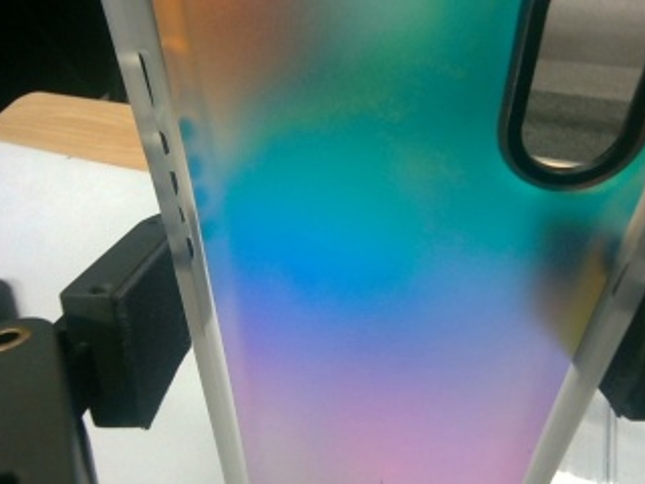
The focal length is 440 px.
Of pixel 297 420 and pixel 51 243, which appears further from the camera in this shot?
pixel 51 243

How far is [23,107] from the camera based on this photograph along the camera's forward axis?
53.9 cm

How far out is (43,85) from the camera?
3.934ft

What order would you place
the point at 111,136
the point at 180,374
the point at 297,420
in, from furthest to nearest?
the point at 111,136, the point at 180,374, the point at 297,420

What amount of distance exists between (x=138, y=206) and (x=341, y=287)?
1.105 feet

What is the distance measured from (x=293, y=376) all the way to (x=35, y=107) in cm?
59.3

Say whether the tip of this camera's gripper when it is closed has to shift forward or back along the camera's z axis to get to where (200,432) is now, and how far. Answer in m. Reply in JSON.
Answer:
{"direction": "forward", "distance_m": 0.136}

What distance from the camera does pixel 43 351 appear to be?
6.5cm

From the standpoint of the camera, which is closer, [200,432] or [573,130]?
[200,432]

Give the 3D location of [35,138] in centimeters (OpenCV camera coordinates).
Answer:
(-31.9, -11.5, 49.3)

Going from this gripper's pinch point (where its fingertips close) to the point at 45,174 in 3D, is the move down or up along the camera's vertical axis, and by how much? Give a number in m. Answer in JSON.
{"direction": "up", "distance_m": 0.070}

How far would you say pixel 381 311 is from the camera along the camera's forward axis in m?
0.075

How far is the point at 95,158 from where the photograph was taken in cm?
45.2

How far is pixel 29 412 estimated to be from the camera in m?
0.055

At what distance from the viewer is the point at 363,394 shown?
87 millimetres

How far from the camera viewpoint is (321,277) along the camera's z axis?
72mm

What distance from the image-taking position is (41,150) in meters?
0.444

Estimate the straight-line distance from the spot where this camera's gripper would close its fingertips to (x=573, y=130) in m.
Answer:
1.293

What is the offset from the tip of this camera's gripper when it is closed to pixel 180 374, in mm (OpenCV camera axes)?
(-100, 75, 160)

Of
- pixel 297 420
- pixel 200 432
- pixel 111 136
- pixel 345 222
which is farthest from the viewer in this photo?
pixel 111 136

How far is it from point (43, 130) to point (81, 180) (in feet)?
0.504

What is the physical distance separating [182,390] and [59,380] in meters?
0.223

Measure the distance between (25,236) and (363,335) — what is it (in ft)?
1.291

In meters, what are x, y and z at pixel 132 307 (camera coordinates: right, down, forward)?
(-0.031, 0.011, 0.072)

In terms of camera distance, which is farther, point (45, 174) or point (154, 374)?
point (45, 174)

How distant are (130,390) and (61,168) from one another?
41.9 cm

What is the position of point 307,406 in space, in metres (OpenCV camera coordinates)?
(-0.003, 0.034, 0.090)
